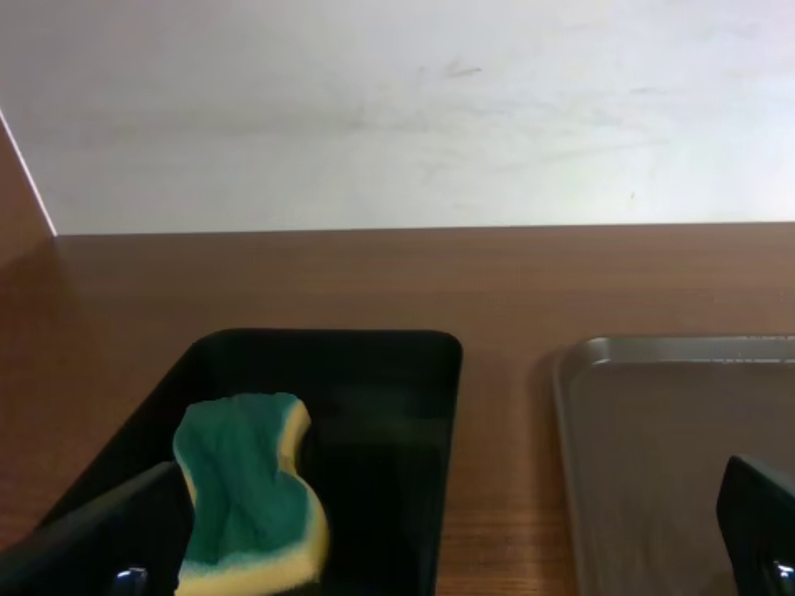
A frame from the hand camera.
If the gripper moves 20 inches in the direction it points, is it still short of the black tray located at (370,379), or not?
Nope.
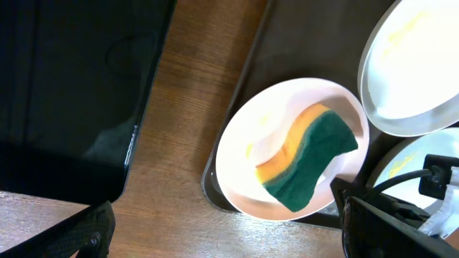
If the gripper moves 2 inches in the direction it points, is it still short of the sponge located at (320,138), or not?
Yep.
